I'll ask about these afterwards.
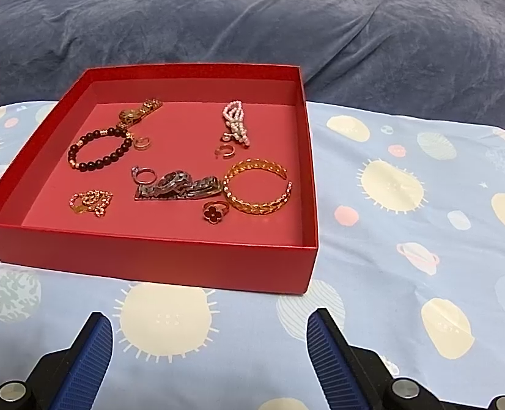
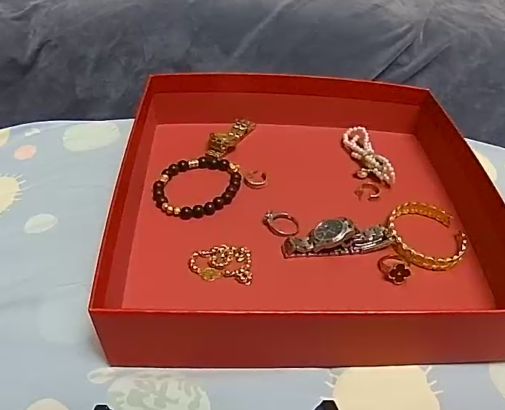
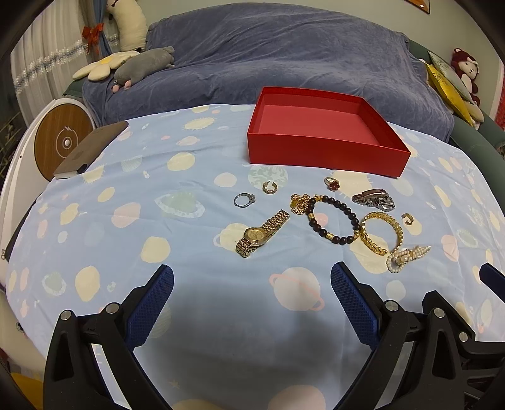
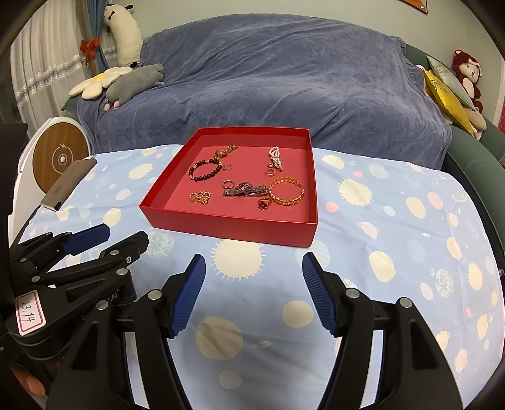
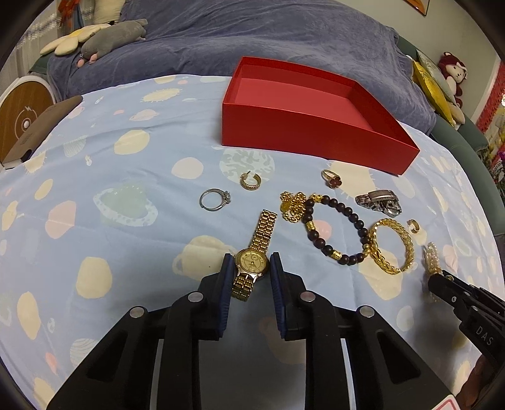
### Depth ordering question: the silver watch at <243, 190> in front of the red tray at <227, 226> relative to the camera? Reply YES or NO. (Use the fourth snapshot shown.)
NO

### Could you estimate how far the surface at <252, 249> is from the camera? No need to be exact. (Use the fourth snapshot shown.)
I'd say 25 centimetres.

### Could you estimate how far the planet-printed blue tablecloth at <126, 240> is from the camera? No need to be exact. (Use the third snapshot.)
Estimated at 19 centimetres.

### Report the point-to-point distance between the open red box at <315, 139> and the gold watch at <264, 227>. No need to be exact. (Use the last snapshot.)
Best guess: 11 centimetres.

